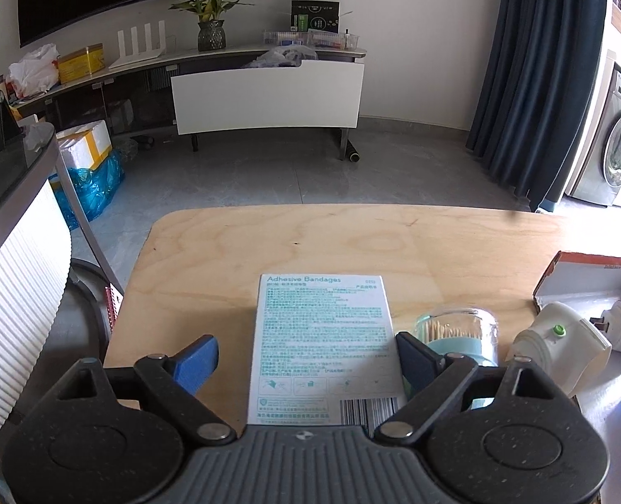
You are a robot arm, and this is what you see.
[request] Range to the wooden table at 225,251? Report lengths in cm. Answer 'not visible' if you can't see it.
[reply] 22.8 centimetres
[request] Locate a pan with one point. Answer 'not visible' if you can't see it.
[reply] not visible
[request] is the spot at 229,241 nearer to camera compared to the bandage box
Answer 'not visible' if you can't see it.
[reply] nope
